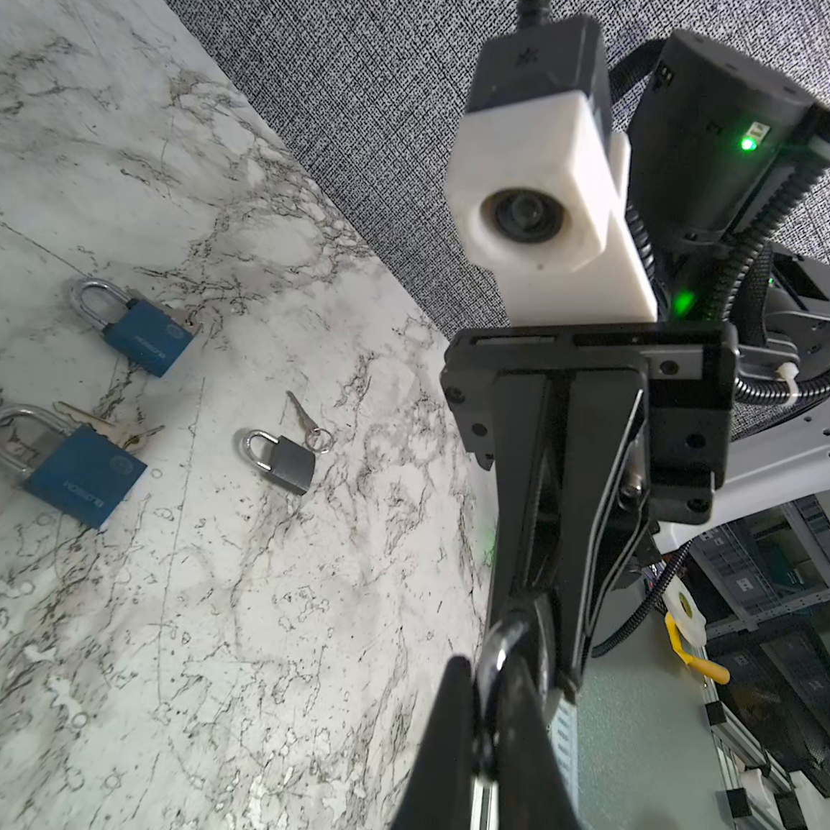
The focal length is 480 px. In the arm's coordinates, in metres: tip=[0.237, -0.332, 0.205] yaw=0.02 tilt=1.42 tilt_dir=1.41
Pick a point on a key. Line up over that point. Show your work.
Key: at (280, 457)
Spot straight below the gripper: below the image
Offset right in the image ≈ 0.015 m
Offset up in the image ≈ 0.191 m
Image right, in the arm's axes = (cos(yaw), sin(yaw)) = (cos(0.02), sin(0.02)) = (1.000, 0.020)
Image up, in the arm's axes = (-sin(yaw), cos(yaw)) = (-0.020, 1.000)
Move = offset right × image right + offset up × image up = 0.015 × (1.000, 0.020) + 0.191 × (-0.020, 1.000) = (0.011, 0.191) m
Target = tip + move = (0.237, -0.332) + (0.011, 0.191) = (0.248, -0.141) m
Distance to move = √(0.011² + 0.191²) = 0.191 m
Lined up before the move (within 0.02 m)? 0.191 ≥ 0.02, so no
